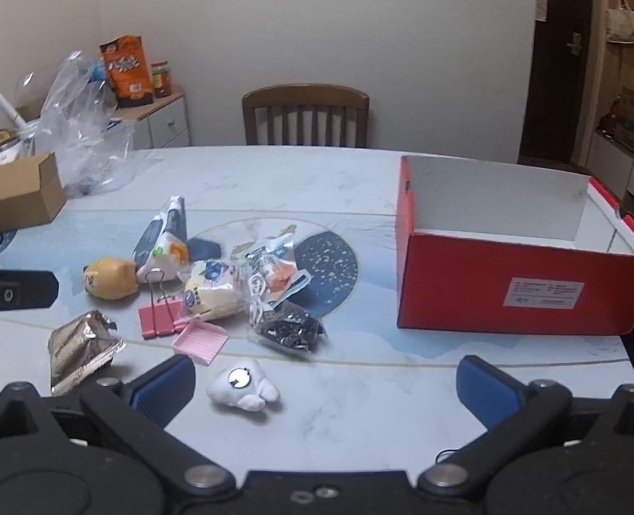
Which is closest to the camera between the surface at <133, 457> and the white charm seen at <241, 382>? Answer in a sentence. Depth-wise, of the surface at <133, 457> and the white charm seen at <241, 382>, the nearer is the surface at <133, 457>.
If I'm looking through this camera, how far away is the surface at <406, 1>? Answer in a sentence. In camera coordinates, the surface at <406, 1> has a depth of 1177mm.
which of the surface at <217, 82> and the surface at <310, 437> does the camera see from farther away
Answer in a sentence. Of the two, the surface at <217, 82> and the surface at <310, 437>, the farther is the surface at <217, 82>.
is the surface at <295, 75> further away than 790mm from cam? Yes.
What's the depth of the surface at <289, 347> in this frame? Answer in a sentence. In this image, the depth of the surface at <289, 347> is roughly 362mm.
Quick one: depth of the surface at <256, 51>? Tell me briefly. The camera depth at the surface at <256, 51> is 1334mm.
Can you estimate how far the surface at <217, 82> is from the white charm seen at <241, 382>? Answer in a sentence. The surface at <217, 82> lies at a distance from the white charm seen at <241, 382> of about 1368mm.
